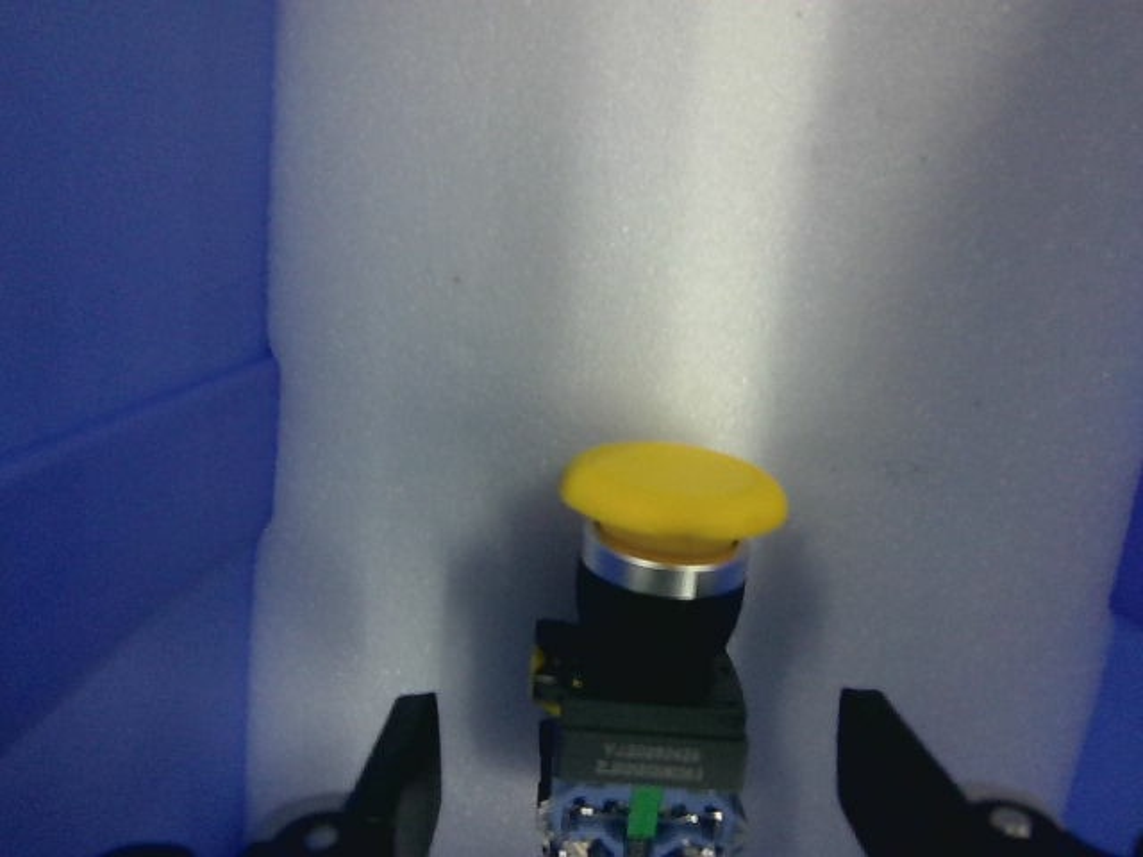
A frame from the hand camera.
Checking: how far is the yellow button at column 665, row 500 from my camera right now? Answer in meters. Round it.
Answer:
0.14 m.
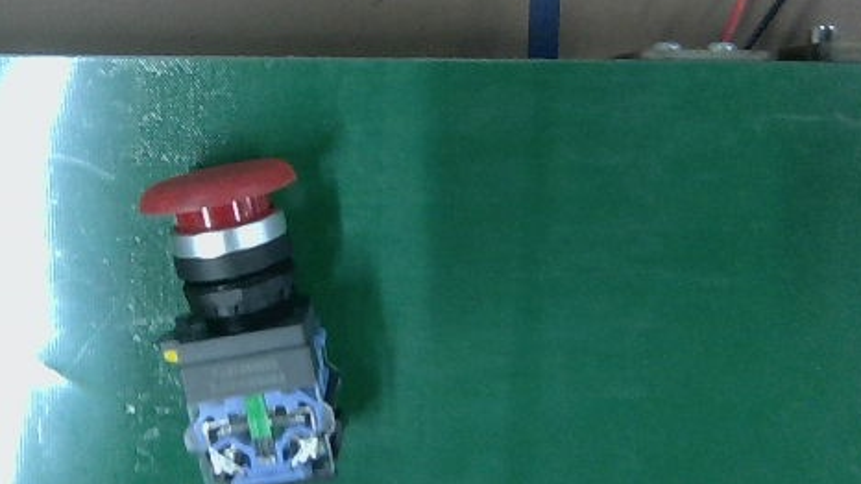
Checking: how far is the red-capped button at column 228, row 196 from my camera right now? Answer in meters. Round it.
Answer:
0.21 m.
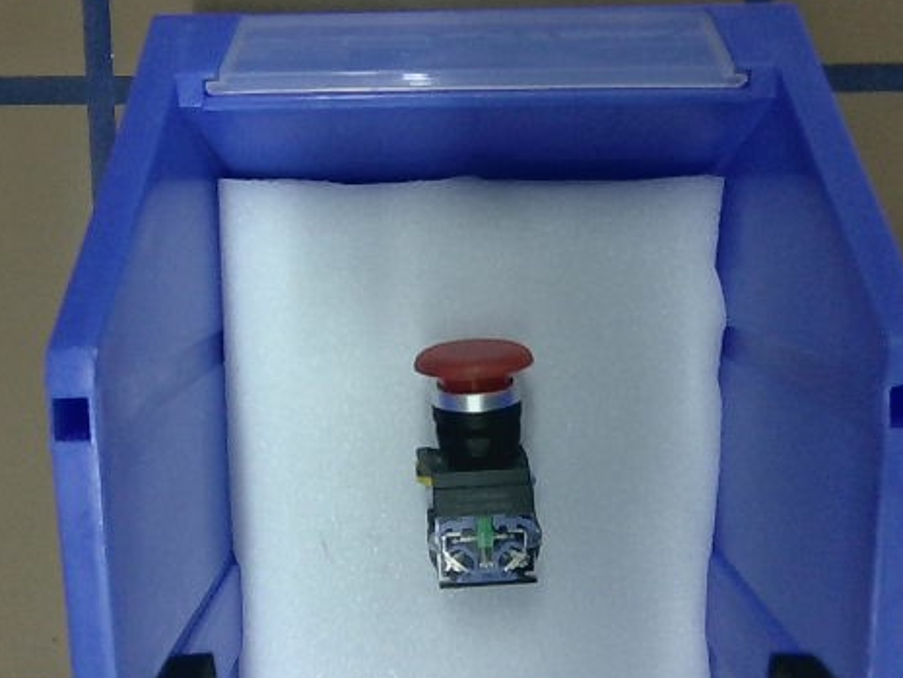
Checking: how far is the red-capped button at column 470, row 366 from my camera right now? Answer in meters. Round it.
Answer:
0.28 m.
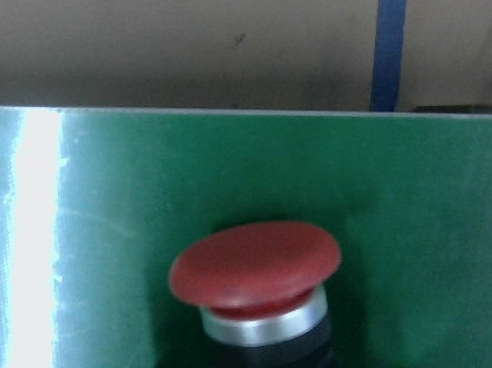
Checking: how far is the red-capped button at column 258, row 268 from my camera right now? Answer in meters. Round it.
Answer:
0.12 m.
